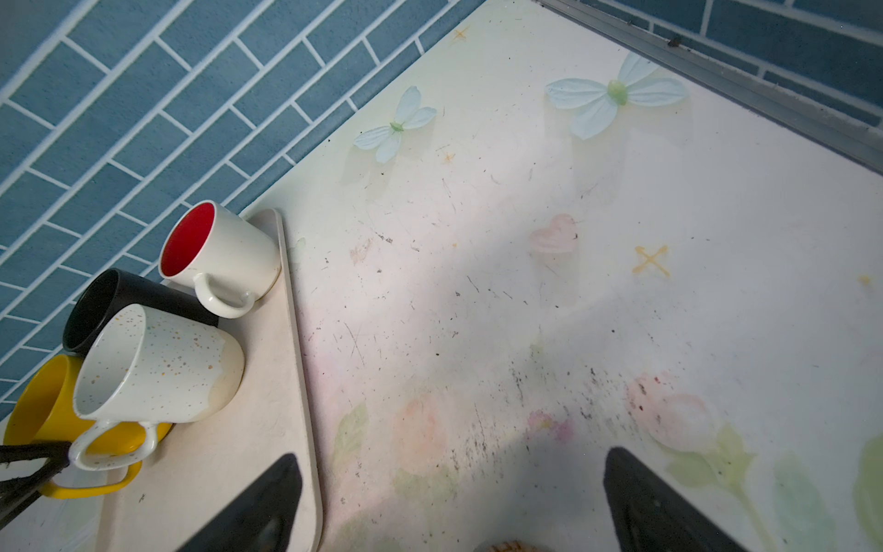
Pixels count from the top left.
The remaining forward travel before the fingers are even with the speckled cream mug at pixel (163, 366) is 14.3cm.
Along the tool axis, the black cup at pixel (117, 288) sits beyond the tool tip by 21.3cm.
Aligning the TCP with the speckled cream mug at pixel (163, 366) requires a shift to the left.
Compared with the fingertips, the red-lined white mug at pixel (219, 255) sits off to the side by 22.3cm to the left.
The side-to-side move that centers the gripper on the black cup at pixel (117, 288) is 32.2cm to the left.
Looking down the gripper's axis, the fingertips are behind the red-lined white mug at pixel (219, 255) by 22.6cm.
